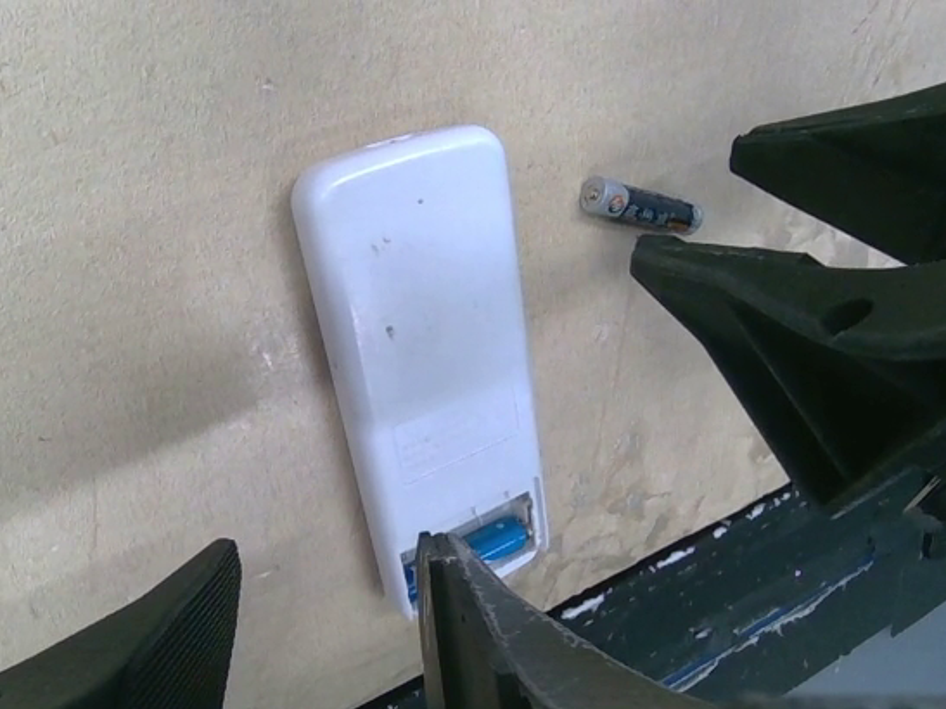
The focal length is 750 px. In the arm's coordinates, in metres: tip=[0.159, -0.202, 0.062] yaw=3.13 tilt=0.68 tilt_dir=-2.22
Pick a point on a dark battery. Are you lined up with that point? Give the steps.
Dark battery: pixel (642, 208)
Spot straight below the gripper: (255, 457)
Error right in the picture ≈ 0.114 m
Error up in the picture ≈ 0.062 m
Picture right, in the arm's axes = (cos(yaw), sin(yaw)) = (cos(3.13), sin(3.13)) = (-1.000, 0.012)
Picture up, in the arm's axes = (-sin(yaw), cos(yaw)) = (-0.012, -1.000)
Move = error right × picture right + error up × picture up = 0.114 × (-1.000, 0.012) + 0.062 × (-0.012, -1.000) = (-0.115, -0.061) m
Goal = tip + move = (0.159, -0.202) + (-0.115, -0.061) = (0.044, -0.263) m
Length of the move = √((-0.115)² + (-0.061)²) = 0.130 m
Lined up (within 0.02 m)? 0.130 ≥ 0.02, so no
